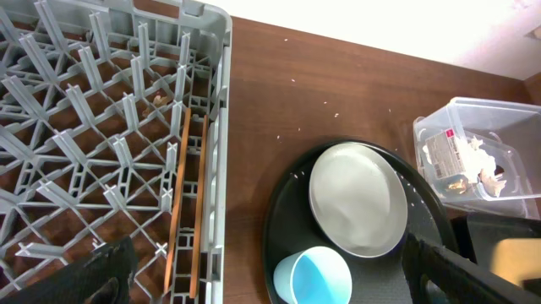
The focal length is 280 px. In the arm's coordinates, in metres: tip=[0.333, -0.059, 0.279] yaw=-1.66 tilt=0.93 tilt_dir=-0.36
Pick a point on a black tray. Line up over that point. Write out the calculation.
Black tray: at (293, 233)
Where the gripper would land: (195, 268)
Offset right in the image ≈ 0.137 m
Offset up in the image ≈ 0.049 m
Image right, in the arm's axes = (cos(yaw), sin(yaw)) = (cos(-1.66), sin(-1.66)) = (-0.089, -0.996)
Image up, in the arm's axes = (-sin(yaw), cos(yaw)) = (0.996, -0.089)
Move = offset right × image right + offset up × image up = 0.137 × (-0.089, -0.996) + 0.049 × (0.996, -0.089) = (0.037, -0.141) m
New position = tip + move = (0.333, -0.059) + (0.037, -0.141) = (0.370, -0.200) m
Distance to move = √(0.037² + (-0.141)²) = 0.146 m
Lined up before the move (within 0.02 m)? 0.146 ≥ 0.02, so no
